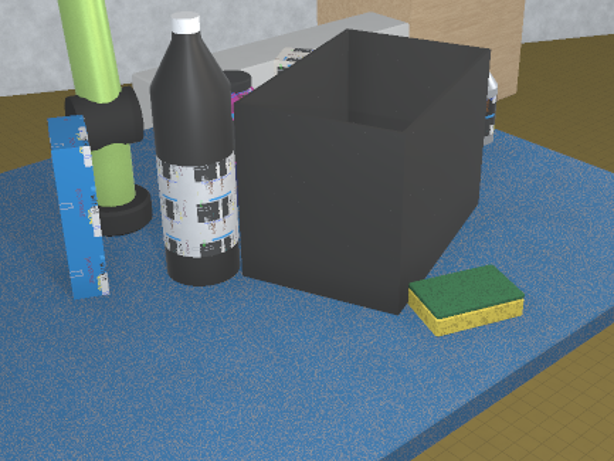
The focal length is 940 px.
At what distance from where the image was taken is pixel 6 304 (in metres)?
1.087

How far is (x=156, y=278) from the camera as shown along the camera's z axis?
1.130 m

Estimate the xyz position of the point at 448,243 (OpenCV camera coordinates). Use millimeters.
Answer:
(179, 16, 1187)

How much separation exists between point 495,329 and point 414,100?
0.369 meters

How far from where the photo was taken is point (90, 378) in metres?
0.967

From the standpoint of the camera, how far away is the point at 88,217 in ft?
3.439

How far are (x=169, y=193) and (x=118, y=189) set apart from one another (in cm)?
16.8

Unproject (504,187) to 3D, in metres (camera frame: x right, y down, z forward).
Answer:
(0.279, -0.060, 1.328)

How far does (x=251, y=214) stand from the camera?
108.4cm

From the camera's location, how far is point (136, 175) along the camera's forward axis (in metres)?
1.379

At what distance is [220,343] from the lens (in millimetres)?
1013

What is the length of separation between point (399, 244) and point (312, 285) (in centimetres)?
13.1

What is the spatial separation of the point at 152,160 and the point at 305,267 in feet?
1.423

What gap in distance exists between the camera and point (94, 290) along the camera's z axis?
109.3 cm

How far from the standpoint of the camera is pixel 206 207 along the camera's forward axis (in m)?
1.065

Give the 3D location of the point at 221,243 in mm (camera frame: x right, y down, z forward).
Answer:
(-98, 15, 1096)

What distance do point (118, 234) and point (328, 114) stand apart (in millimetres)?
315
